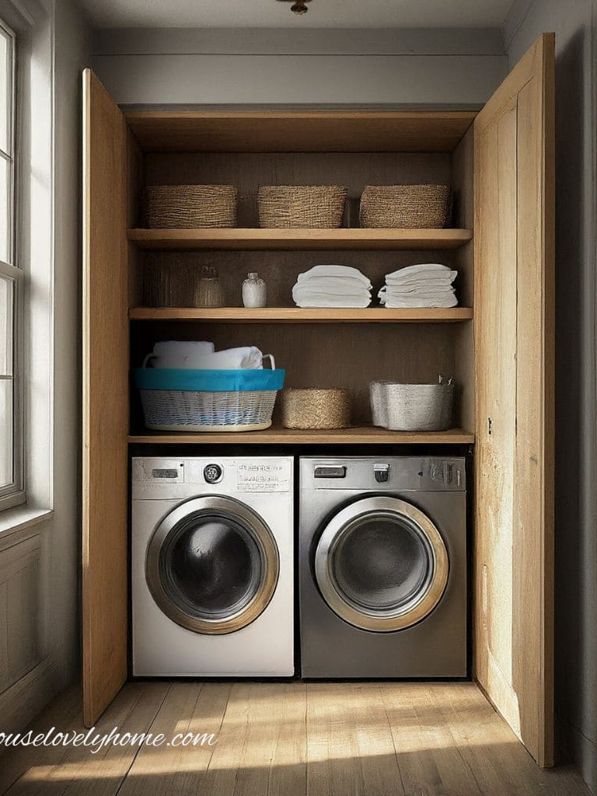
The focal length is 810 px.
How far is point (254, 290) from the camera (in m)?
3.277
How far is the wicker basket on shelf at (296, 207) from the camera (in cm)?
321.7
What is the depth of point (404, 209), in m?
3.244
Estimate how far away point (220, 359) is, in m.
3.178
